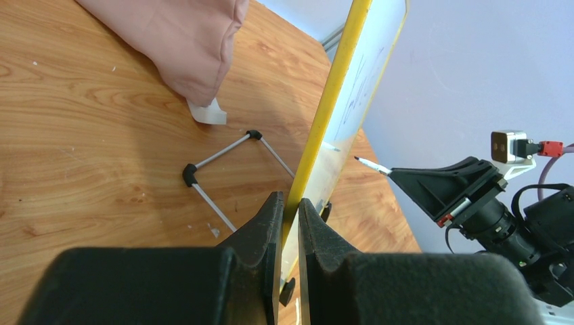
In which direction and by how much should the end effector translate sideways to align with the marker located at (376,166)? A rough figure will do.
Looks like 0.12m right.
find the forward offset of the marker located at (376,166) from the fingertips along the approach axis
A rough figure will do.
Approximately 0.18m.
